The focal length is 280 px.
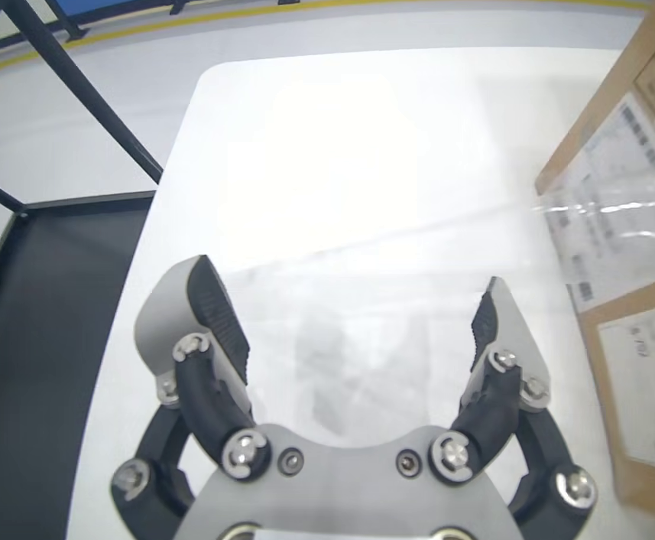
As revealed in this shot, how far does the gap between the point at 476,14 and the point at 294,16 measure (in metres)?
1.031

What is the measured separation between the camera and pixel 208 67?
1.393m

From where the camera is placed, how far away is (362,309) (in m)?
0.201

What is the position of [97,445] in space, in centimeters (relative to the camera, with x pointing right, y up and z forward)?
(-14.9, -11.3, 18.3)

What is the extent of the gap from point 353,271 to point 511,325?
0.132m

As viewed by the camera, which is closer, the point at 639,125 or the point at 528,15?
the point at 639,125

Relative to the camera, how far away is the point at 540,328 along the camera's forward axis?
0.180 meters

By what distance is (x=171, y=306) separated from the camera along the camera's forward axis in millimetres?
86

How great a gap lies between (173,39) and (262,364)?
2.096m

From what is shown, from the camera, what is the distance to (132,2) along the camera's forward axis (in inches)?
65.52

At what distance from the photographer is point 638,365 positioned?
0.419 ft

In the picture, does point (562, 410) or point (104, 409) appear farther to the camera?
point (104, 409)

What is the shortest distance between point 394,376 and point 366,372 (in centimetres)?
1.8

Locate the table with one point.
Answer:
(341, 147)

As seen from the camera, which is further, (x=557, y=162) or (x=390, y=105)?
(x=390, y=105)

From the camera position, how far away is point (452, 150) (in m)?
0.250

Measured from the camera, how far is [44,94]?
57.56 inches

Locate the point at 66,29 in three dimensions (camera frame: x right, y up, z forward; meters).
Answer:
(-1.657, 1.512, 1.674)
